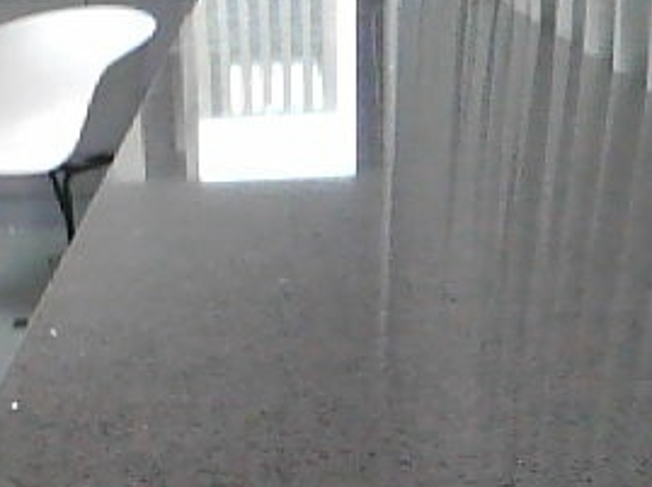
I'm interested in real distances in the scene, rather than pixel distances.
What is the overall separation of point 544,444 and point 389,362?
0.451ft

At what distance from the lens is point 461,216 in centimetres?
108.6

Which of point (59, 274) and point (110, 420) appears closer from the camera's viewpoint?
point (110, 420)

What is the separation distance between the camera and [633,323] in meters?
0.836

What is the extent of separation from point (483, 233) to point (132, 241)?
0.300 m

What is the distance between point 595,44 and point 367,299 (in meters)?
1.006

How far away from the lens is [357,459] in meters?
0.642

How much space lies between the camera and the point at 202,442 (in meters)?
0.658

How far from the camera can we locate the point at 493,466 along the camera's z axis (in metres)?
0.636

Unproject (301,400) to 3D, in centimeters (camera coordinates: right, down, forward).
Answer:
(-1.4, 9.5, 71.2)

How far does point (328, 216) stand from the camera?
1088 millimetres

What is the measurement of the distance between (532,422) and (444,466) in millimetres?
76

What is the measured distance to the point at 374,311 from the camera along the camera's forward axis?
2.818ft

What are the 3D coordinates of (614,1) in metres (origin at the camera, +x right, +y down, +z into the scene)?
(0.380, -0.321, 1.684)

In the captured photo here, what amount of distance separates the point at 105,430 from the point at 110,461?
0.126 feet

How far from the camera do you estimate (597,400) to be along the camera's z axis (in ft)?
2.351

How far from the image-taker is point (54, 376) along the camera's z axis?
2.441 ft

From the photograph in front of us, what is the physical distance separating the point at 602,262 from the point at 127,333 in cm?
38.5

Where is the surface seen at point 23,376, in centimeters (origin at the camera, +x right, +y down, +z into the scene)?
(-19.2, 8.4, 74.1)
